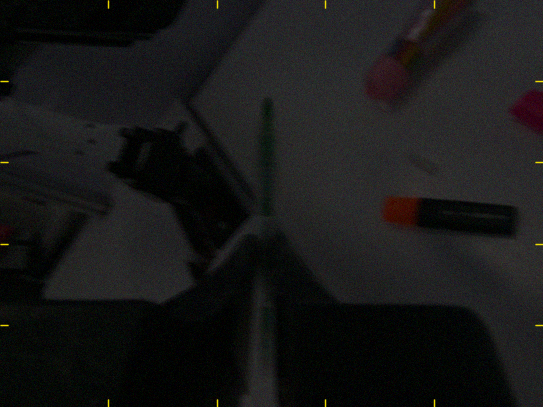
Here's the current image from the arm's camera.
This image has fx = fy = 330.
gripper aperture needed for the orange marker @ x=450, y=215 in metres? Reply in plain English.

I'd say 0.025 m.

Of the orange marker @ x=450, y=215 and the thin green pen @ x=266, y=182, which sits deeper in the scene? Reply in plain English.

That's the orange marker.

